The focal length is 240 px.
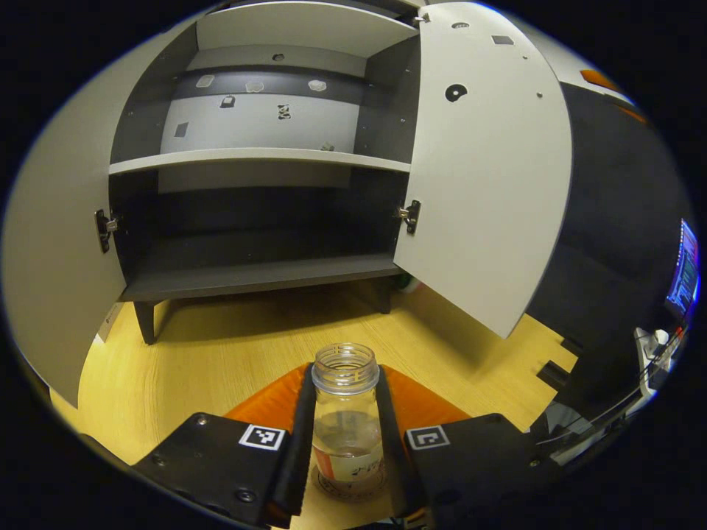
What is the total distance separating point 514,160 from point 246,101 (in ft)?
1.802

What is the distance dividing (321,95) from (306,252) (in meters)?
0.460

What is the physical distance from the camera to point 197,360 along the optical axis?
0.263 metres

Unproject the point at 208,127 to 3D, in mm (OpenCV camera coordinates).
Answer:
(-326, -358, 370)

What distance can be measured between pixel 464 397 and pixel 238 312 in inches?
16.08

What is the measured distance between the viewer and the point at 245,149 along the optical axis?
0.765 feet

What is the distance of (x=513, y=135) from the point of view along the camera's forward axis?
0.178 m

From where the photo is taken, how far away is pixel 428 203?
0.322 m

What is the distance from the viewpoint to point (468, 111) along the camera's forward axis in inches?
8.71

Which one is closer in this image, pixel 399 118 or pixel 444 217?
pixel 444 217

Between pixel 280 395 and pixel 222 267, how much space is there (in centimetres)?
26.7

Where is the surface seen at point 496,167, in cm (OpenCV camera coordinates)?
(16.5, -12.8, 21.4)

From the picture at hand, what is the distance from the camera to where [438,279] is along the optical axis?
1.036 ft

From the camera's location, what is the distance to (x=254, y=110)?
0.395 meters

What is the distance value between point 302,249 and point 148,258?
0.288m

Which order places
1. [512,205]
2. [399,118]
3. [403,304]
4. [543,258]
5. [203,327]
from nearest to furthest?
1. [543,258]
2. [512,205]
3. [203,327]
4. [399,118]
5. [403,304]

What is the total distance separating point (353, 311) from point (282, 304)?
0.137m

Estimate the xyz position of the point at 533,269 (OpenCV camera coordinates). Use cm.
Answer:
(18.7, 0.5, 19.2)

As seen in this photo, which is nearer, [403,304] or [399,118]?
[399,118]

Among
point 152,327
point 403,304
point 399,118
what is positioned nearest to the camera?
point 152,327

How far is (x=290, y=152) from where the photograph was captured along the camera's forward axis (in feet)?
0.849

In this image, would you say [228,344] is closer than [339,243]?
Yes

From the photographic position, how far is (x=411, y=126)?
34.3 cm
